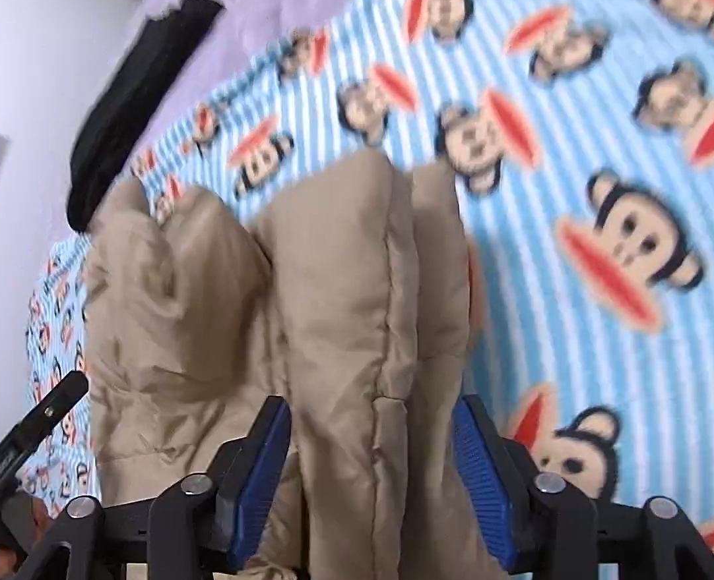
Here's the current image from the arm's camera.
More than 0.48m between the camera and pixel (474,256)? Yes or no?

No

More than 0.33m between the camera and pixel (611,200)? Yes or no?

No

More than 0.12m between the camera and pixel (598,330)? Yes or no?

Yes

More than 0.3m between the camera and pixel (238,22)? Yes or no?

Yes

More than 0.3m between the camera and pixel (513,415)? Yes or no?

No

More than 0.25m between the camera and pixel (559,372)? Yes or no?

No

